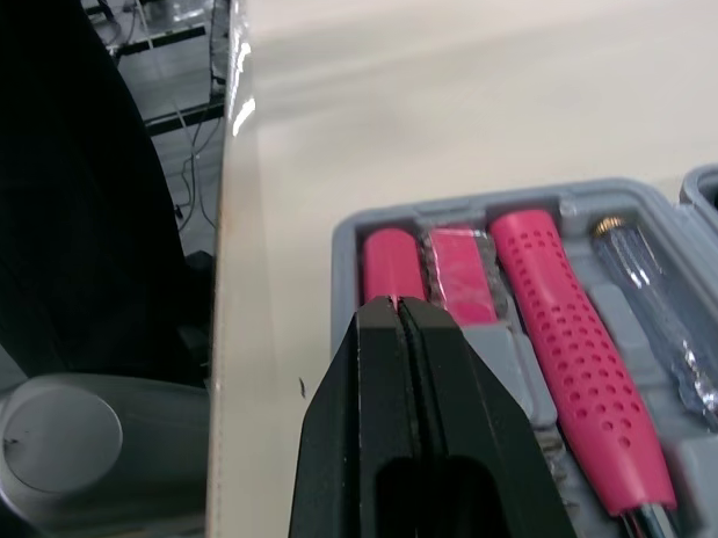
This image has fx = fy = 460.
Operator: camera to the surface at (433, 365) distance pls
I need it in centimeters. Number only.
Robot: 6.9
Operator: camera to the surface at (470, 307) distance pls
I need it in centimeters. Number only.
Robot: 14.7
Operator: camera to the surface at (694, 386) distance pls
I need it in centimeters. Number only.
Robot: 12.7
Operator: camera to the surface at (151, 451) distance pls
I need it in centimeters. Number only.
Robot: 29.3
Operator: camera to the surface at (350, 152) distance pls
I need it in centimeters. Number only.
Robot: 24.8
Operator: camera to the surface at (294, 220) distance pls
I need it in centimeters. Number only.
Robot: 21.6
